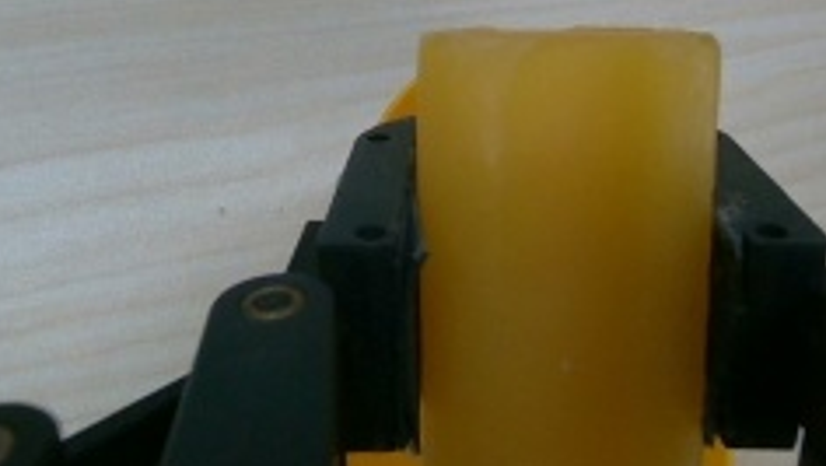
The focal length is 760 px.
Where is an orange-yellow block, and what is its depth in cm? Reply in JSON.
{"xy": [565, 113], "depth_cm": 7.5}
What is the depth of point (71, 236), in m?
0.169
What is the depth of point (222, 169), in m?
0.181
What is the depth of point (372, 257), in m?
0.074
